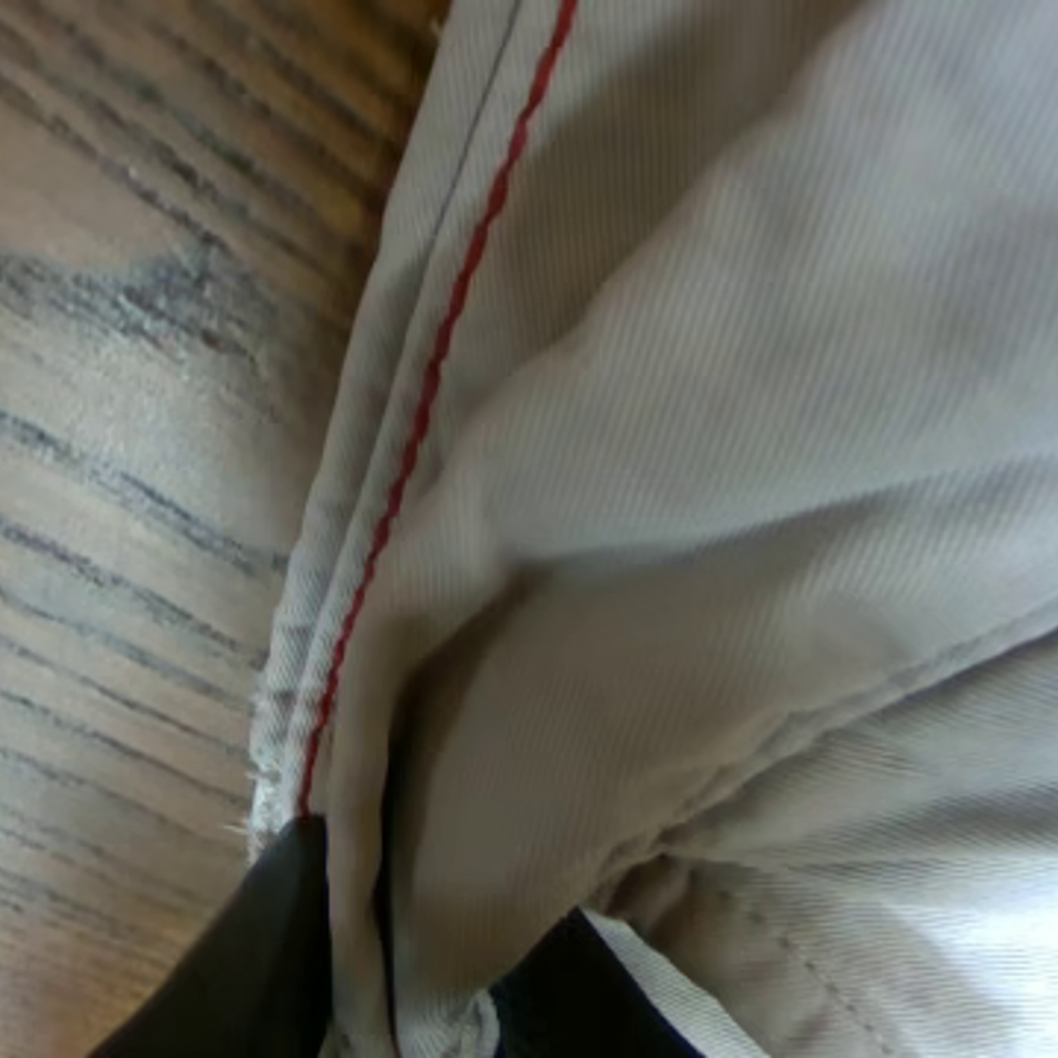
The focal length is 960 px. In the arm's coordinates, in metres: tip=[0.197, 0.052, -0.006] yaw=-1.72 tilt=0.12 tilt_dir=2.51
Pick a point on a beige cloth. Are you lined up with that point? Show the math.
Beige cloth: pixel (859, 606)
Going straight down, the gripper lands at: (405, 869)
Error right in the picture: about 0.040 m
Error up in the picture: about 0.029 m
Picture right, in the arm's axes = (cos(yaw), sin(yaw)) = (cos(-1.72), sin(-1.72)) = (-0.149, -0.989)
Picture up, in the arm's axes = (-sin(yaw), cos(yaw)) = (0.989, -0.149)
Move = error right * picture right + error up * picture up = 0.040 * (-0.149, -0.989) + 0.029 * (0.989, -0.149) = (0.023, -0.044) m
New position = tip + move = (0.197, 0.052) + (0.023, -0.044) = (0.220, 0.008) m
Length of the move = sqrt(0.023^2 + (-0.044)^2) = 0.050 m
Lined up (within 0.02 m)? 0.050 >= 0.02, so no
